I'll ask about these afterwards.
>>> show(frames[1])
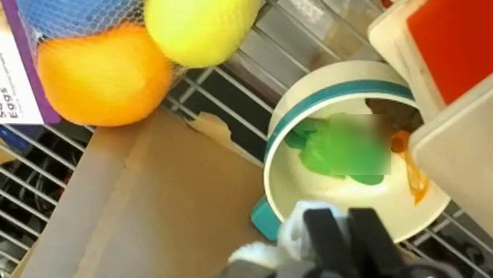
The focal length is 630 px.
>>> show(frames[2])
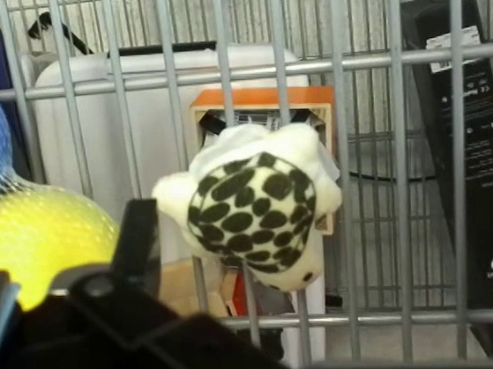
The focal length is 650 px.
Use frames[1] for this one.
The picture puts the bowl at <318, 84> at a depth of 0.395 meters.
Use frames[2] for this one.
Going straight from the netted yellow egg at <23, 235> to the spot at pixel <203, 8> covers 0.702 meters.
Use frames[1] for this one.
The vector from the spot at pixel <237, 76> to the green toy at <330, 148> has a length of 0.082 meters.
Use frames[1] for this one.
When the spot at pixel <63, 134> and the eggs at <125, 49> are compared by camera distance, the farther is the spot at pixel <63, 134>.
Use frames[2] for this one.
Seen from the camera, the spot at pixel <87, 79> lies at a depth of 0.665 meters.
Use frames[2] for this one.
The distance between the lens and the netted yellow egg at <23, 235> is 0.213 meters.
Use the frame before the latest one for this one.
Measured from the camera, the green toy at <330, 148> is 0.426 meters away.
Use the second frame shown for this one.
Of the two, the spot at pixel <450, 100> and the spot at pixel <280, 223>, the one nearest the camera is the spot at pixel <280, 223>.
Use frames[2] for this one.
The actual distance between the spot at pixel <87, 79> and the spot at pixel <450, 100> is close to 0.385 meters.
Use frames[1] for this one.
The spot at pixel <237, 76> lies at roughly 0.440 meters from the camera.
